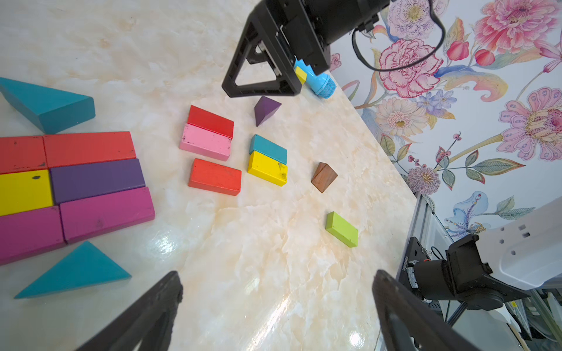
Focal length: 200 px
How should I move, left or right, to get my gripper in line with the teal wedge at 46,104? For the teal wedge at 46,104, it's left.
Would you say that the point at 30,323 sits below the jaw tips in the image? Yes.
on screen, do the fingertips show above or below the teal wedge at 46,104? The fingertips appear below the teal wedge at 46,104 in the 2D image.
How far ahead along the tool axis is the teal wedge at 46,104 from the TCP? Still 10.7 cm.
